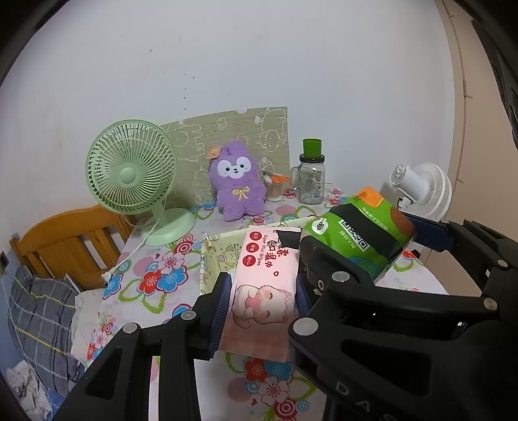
(1) If the arm is centered on the purple plush and needs to be centered on the green desk fan, does it move left or right in the camera view?
Solution: left
(2) If this image were displayed mirrored, would the green desk fan show up on the left or right half?
Solution: right
